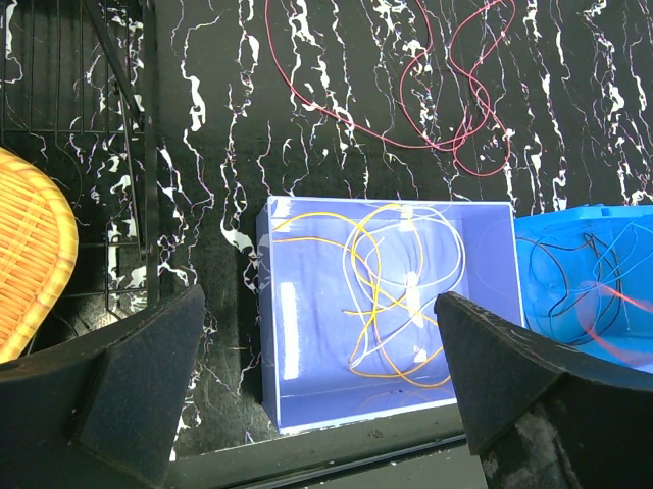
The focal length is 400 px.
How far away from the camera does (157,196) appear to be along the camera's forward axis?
0.335 m

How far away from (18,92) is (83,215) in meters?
0.110

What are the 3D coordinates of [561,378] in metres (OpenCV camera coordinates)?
(0.044, 0.025, 0.074)

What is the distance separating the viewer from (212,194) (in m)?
0.350

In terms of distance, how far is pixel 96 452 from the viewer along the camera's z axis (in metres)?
0.076

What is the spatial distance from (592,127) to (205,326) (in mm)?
537

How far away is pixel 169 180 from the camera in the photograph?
1.116 ft

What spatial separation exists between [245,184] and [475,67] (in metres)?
0.315

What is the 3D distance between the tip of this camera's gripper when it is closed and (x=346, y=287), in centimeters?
22.6

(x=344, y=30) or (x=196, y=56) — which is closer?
(x=196, y=56)

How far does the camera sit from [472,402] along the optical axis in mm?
115

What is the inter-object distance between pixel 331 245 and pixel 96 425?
0.996 ft

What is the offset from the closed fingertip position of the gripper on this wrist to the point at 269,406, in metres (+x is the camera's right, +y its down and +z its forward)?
(-0.043, 0.103, 0.155)

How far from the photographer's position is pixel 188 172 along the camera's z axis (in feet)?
1.135

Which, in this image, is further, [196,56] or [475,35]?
[475,35]

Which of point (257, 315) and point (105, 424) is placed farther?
point (257, 315)

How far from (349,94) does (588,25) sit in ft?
1.294

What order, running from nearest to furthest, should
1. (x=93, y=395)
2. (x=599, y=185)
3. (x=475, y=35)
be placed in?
1. (x=93, y=395)
2. (x=475, y=35)
3. (x=599, y=185)

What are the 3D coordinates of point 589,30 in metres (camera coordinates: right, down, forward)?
(0.361, -0.302, 0.544)

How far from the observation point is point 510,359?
93mm

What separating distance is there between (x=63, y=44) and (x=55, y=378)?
36.9 cm

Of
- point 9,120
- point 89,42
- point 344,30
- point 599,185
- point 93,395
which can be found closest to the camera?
point 93,395

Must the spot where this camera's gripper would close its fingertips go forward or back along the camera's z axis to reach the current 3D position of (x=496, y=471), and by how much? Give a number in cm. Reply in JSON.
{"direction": "back", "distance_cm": 4.9}

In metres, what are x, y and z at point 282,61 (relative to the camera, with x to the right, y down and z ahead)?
(-0.045, -0.184, 0.389)

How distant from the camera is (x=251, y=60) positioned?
1.243ft

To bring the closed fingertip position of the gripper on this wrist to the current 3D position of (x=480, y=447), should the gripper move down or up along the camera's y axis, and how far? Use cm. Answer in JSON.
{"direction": "down", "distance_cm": 3.6}

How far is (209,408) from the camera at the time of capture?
0.326m
